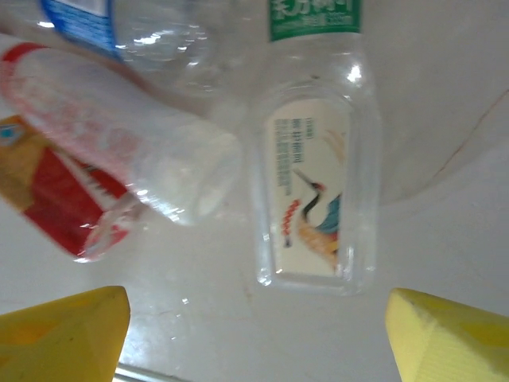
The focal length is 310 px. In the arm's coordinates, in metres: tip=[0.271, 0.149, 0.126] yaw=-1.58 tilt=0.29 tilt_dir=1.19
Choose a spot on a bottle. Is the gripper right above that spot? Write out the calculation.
Bottle: pixel (316, 129)
Spot straight below the gripper: (287, 228)
Offset right in the picture ≈ 0.011 m
Offset up in the picture ≈ 0.044 m
Picture right, in the arm's axes = (cos(yaw), sin(yaw)) = (cos(-1.58), sin(-1.58)) = (-0.009, -1.000)
Picture up, in the arm's axes = (-sin(yaw), cos(yaw)) = (1.000, -0.009)
Move = offset right × picture right + offset up × picture up = 0.011 × (-0.009, -1.000) + 0.044 × (1.000, -0.009) = (0.044, -0.011) m
Target = tip + move = (0.271, 0.149) + (0.044, -0.011) = (0.315, 0.138) m
Length of the move = √(0.044² + (-0.011)²) = 0.045 m
Lined up (within 0.02 m)? 0.045 ≥ 0.02, so no
